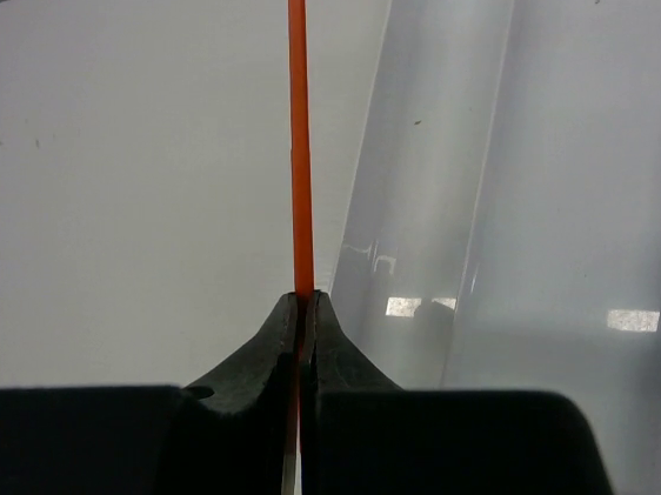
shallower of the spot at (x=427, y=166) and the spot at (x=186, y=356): spot at (x=427, y=166)
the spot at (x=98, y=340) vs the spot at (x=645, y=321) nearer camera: spot at (x=645, y=321)
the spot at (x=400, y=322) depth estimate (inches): 8.9
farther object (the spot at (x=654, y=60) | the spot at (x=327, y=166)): spot at (x=327, y=166)
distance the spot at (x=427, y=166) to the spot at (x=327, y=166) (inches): 2.2
